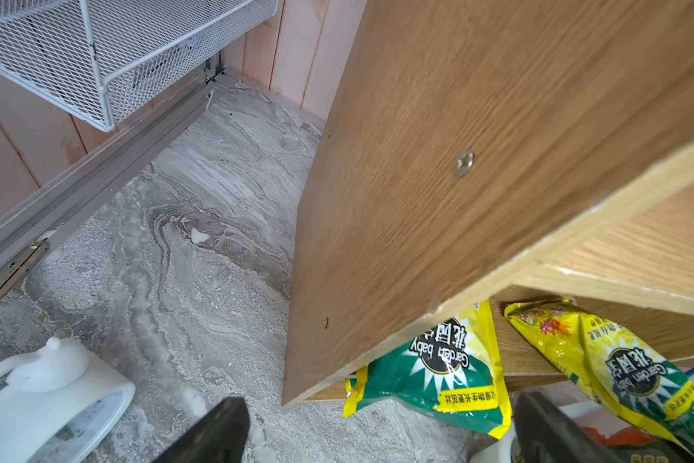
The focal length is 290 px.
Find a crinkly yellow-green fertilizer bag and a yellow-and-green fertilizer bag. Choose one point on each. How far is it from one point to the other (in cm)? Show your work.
Crinkly yellow-green fertilizer bag: pixel (441, 373), depth ≈ 18.6 cm
Yellow-and-green fertilizer bag: pixel (634, 382), depth ≈ 22.0 cm
Offset across the image ≈ 15.8 cm
Depth offset = 22.0 - 18.6 = 3.4 cm
Distance = √(offset across the image² + depth offset²) = √(15.8² + 3.4²) = 16.2 cm
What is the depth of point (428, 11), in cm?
13.9
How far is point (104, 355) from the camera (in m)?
0.266
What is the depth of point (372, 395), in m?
0.175
